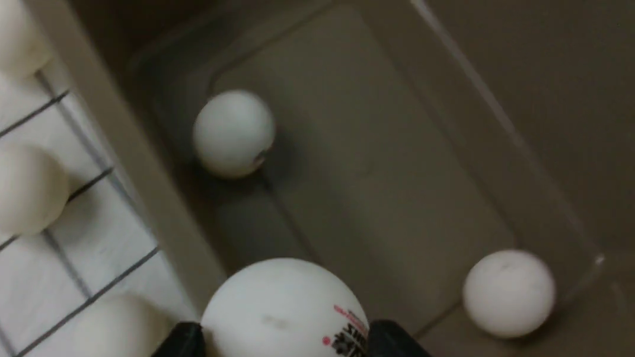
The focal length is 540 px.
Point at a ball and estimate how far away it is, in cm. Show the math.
Pixel: (509, 288)
Opposite edges: (475, 323), (544, 263)
Size in the image = sqrt((544 - 475)^2 + (323 - 263)^2) = 91 px
Real size ≈ 4.2 cm
Depth = focal length * real size / size in the image = 540 * 4.2 / 91 = 24.9 cm
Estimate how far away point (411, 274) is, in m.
0.272
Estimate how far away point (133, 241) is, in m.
0.271
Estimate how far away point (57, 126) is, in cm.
28.3
